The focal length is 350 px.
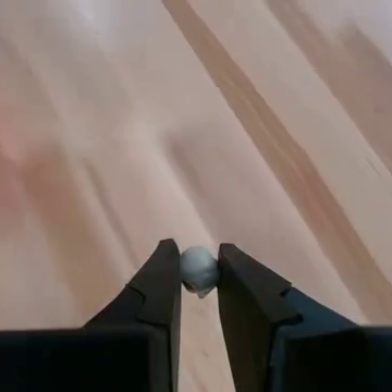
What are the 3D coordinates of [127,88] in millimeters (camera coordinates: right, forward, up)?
(-41, 207, 64)

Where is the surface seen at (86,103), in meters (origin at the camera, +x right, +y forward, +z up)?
(-0.068, 0.213, 0.057)

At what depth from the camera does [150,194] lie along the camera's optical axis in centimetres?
19.7

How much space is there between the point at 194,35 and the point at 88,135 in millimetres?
85

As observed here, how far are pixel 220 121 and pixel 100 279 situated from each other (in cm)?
11.2

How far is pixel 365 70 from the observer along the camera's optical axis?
6.91 inches

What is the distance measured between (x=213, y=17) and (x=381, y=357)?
199 millimetres

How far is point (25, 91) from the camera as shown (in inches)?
8.84

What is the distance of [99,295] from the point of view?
0.652 ft

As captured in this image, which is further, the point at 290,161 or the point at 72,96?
the point at 72,96

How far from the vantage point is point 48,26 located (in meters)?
0.225

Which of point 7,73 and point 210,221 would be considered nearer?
point 210,221

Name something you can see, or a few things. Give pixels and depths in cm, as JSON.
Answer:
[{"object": "tiny pale round trinket", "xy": [198, 262], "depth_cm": 9.9}]

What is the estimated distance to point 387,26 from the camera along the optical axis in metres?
0.175

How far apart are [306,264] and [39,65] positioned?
0.202 metres

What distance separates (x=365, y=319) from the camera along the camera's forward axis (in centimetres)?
16.6

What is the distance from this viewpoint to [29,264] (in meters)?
0.212

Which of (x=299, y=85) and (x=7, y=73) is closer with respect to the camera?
(x=299, y=85)
